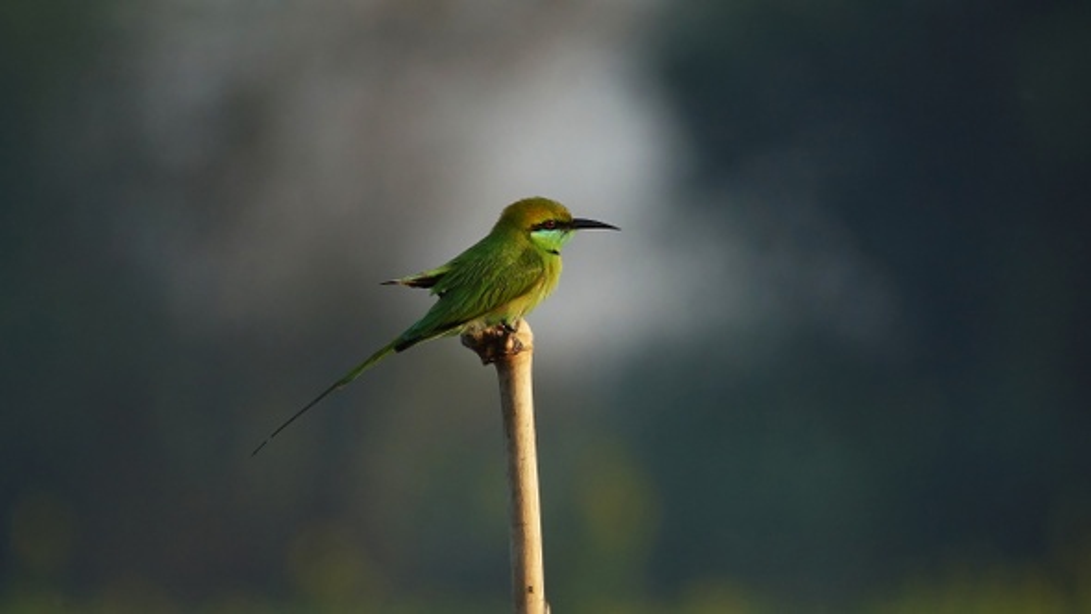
The real-world distance between the point at column 520, row 450 and the green bee-eater bird located at column 483, row 280 is approximately 91 mm.
The actual distance between the point at column 520, row 254 and the point at column 539, row 246 is close to 13 mm.
Measured from the camera, the green bee-eater bird located at column 483, row 280 is 693 mm away.
The point at column 524, row 248 appears at a camera distance of 712 mm.
The camera sees the point at column 520, row 254 at a depth of 710 mm.
